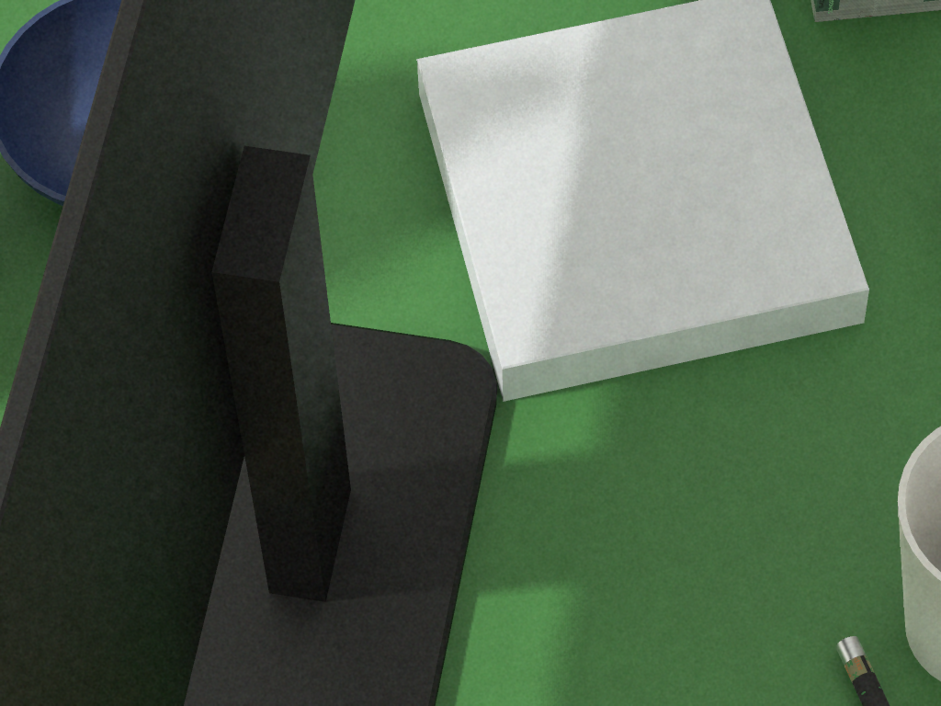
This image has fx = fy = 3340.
the box @ (639, 194) z-depth:
1.51 m
depth reading for the battery @ (861, 672):
1.42 m
measured depth of point (330, 644):
1.43 m
farther one between point (87, 152) and point (674, 386):
point (674, 386)
point (468, 472) camera depth:
1.47 m
point (756, 62) distance from viewpoint:
1.55 m
point (192, 509) depth estimate:
1.25 m
point (416, 24) depth estimate:
1.60 m
